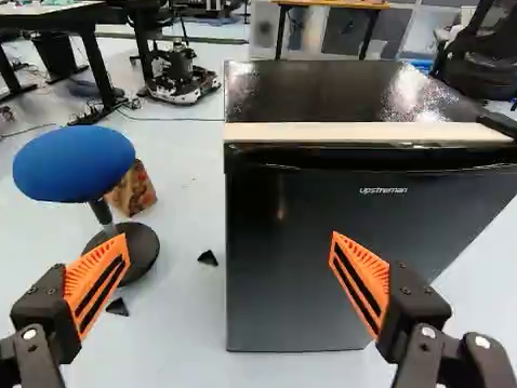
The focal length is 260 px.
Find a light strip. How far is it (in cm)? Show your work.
Position in the image: (368, 131)
Edge pixels: (224, 134), (501, 133)
Apparent size = √((501 - 224)² + (134 - 133)²) = 277 px
Actual size ≈ 41.3 cm
Depth = focal length · actual size / apparent size = 260 · 41.3 / 277 = 38.8 cm
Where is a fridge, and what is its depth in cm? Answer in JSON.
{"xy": [287, 261], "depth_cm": 49.0}
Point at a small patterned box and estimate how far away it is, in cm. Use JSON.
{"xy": [132, 191], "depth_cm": 119.9}
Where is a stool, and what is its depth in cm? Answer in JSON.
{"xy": [73, 164], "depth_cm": 64.1}
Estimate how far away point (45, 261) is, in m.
1.098
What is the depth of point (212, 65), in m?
3.164
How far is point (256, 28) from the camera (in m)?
3.095
